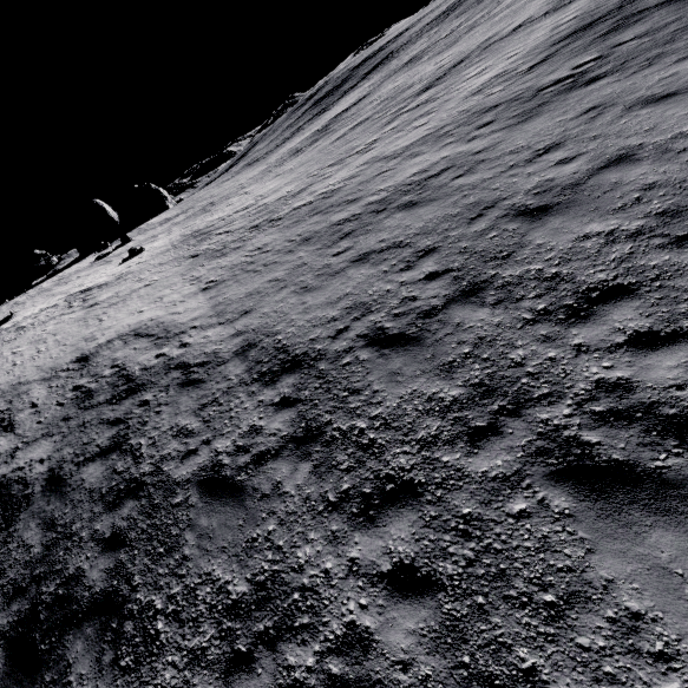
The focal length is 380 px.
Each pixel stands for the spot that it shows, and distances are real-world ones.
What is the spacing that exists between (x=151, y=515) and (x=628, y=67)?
16.0 m

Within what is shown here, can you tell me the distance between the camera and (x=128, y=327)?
1551cm

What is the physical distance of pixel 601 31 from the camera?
1402 centimetres

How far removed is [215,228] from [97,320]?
10626 mm

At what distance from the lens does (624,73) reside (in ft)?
34.3

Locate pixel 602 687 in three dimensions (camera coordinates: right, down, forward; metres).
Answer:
(2.03, 2.71, 2.99)

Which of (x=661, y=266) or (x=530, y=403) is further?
(x=661, y=266)

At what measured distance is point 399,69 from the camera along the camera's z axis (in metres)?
43.1

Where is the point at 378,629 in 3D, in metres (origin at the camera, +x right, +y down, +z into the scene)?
(0.36, 3.07, 4.01)

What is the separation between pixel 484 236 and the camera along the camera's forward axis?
27.1 ft

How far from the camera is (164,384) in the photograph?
10.6 m

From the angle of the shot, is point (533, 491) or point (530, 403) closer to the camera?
point (533, 491)

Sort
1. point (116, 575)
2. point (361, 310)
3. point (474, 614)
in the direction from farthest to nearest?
1. point (361, 310)
2. point (116, 575)
3. point (474, 614)

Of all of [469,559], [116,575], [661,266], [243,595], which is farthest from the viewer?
[116,575]

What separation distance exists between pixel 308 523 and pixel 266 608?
113 cm

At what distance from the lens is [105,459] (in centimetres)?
901

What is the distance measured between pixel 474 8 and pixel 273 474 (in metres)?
54.2

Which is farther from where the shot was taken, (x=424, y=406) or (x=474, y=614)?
(x=424, y=406)

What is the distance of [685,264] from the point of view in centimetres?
529

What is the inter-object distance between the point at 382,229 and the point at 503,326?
610cm

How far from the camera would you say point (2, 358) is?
18898 millimetres

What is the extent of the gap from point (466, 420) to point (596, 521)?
6.01ft

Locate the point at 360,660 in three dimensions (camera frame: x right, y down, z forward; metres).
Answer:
(0.17, 3.31, 3.89)
